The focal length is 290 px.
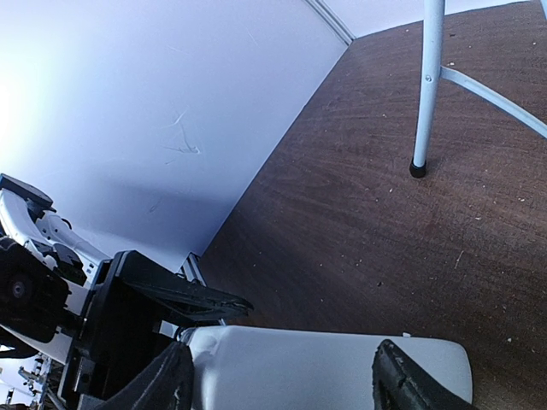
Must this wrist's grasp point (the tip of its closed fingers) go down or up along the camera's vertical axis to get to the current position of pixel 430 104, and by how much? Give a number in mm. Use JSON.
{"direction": "up", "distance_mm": 133}

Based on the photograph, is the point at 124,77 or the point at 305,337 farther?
the point at 124,77

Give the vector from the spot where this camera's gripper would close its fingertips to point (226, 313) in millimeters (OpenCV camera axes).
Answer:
(-29, 4, 55)

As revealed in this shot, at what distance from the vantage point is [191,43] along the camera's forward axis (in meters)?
0.57

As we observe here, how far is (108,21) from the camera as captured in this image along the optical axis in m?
0.47

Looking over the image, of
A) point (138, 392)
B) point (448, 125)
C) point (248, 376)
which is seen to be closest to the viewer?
point (138, 392)

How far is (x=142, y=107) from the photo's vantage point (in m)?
0.56

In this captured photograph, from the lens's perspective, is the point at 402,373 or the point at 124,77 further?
the point at 124,77

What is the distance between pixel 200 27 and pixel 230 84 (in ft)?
0.52

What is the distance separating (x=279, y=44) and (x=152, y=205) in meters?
0.50

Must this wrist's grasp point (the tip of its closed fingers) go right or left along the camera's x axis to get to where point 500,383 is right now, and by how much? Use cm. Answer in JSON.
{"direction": "right", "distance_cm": 16.4}

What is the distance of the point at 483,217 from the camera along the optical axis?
8.90 inches

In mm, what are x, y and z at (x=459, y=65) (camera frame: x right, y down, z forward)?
(273, -207, 343)

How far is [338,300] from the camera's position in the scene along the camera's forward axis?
308 millimetres

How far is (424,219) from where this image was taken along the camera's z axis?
0.915ft

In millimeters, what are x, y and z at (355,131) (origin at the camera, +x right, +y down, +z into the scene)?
(127, -117, 457)

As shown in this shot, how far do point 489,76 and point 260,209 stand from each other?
44.8cm

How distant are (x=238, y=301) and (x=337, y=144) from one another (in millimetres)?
387

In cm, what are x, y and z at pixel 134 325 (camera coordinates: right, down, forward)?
(-8.6, 7.4, 15.0)

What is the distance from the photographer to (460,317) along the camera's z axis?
19.8cm

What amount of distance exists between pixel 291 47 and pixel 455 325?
0.71m

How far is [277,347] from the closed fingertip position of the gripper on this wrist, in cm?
0.7

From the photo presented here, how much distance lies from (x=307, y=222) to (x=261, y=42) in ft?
1.59

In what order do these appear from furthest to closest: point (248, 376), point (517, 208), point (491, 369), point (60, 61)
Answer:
point (60, 61) > point (517, 208) > point (491, 369) > point (248, 376)

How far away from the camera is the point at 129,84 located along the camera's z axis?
1.766 ft

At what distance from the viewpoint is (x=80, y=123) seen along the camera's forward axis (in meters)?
0.51

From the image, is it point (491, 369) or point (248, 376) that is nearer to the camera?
point (248, 376)
